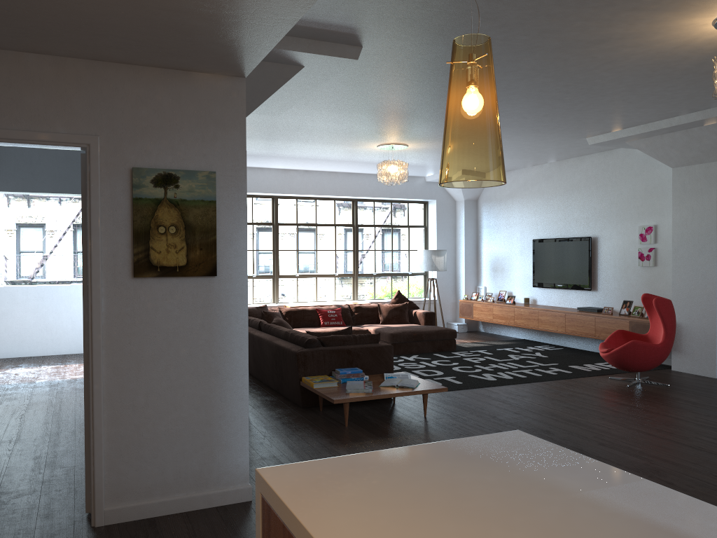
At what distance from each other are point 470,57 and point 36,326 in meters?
9.48

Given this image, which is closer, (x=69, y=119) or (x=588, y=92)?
(x=69, y=119)

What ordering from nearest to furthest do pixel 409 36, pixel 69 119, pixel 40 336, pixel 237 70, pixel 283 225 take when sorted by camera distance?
pixel 69 119, pixel 237 70, pixel 409 36, pixel 40 336, pixel 283 225

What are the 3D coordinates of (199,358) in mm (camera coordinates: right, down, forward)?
(-911, 513, 3567)

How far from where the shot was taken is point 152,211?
3.42m

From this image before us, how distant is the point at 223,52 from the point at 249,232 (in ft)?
25.7

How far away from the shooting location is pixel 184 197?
11.4 feet

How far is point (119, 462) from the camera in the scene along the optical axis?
3.40 m

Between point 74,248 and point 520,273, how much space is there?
19.1 m

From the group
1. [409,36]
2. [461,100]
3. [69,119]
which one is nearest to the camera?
[461,100]

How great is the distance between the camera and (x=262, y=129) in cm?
746

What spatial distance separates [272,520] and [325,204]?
1015 cm

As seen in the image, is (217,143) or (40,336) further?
(40,336)

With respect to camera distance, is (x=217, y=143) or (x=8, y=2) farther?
(x=217, y=143)

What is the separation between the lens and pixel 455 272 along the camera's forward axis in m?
12.3

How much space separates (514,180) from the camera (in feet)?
36.3

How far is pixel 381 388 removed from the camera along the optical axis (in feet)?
18.2

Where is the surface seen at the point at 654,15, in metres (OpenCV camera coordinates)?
(1.91, -1.63, 4.01)

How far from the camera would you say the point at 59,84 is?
128 inches

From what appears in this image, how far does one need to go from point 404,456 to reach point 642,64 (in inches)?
175

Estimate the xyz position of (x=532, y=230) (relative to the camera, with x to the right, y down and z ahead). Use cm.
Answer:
(299, -67, 1066)

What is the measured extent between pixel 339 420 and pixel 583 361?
4387 mm

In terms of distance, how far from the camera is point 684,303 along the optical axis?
7.66 meters
